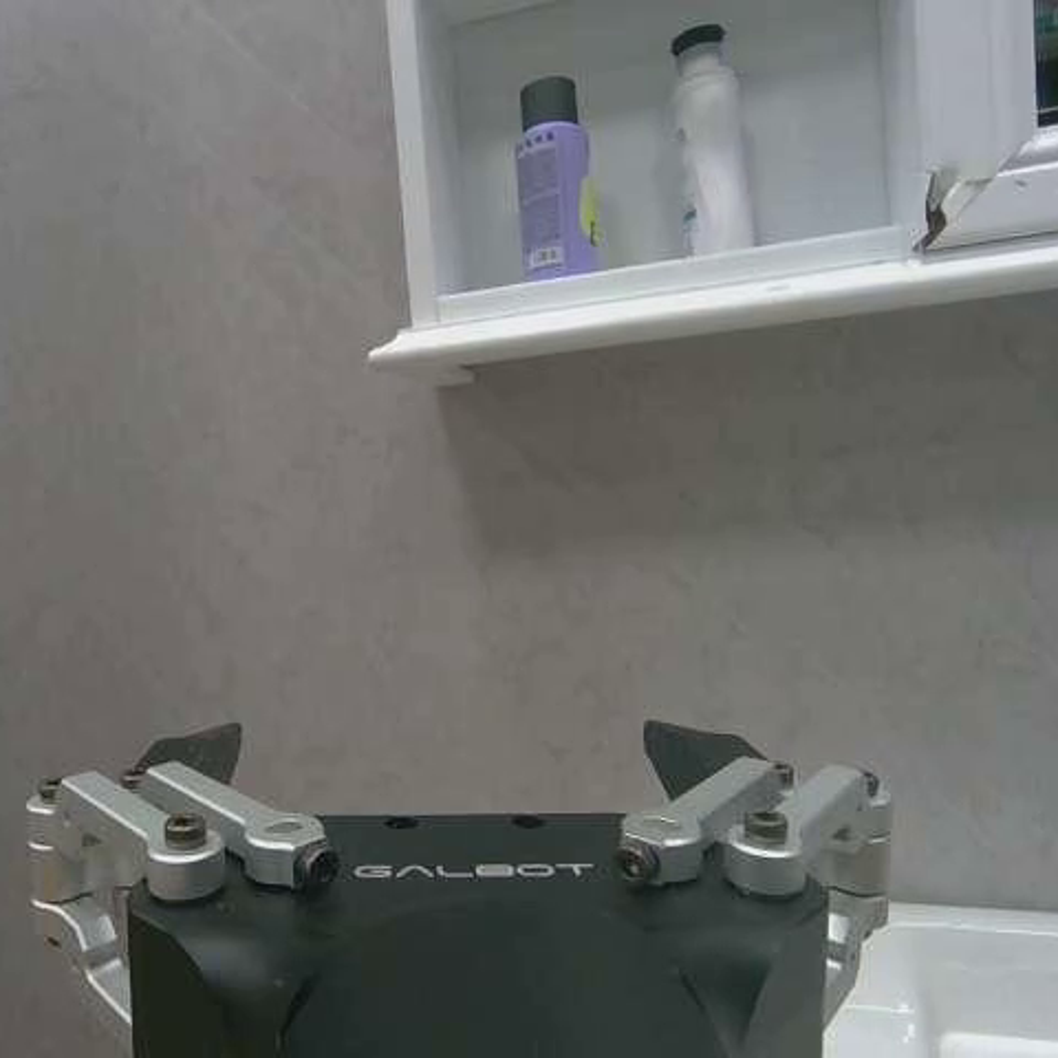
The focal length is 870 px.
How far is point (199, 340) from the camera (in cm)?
67.2
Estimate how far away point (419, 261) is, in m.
0.51
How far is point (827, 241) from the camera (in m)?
0.45
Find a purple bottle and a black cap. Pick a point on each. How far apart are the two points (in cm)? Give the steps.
Purple bottle: at (552, 155), depth ≈ 49.3 cm
Black cap: at (552, 98), depth ≈ 49.5 cm
Difference across the image ≈ 3.4 cm
Depth difference = 49.5 - 49.3 = 0.2 cm
Straight-line distance = √(difference across the image² + depth difference²) = √(3.4² + 0.2²) = 3.4 cm
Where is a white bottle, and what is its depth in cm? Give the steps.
Location: (717, 219)
Edge pixels: (679, 142), (740, 136)
Span in pixels = √((740 - 679)² + (142 - 136)²) = 61 px
True span ≈ 3.5 cm
Depth = focal length × true span / span in pixels = 870 × 3.5 / 61 = 49.9 cm
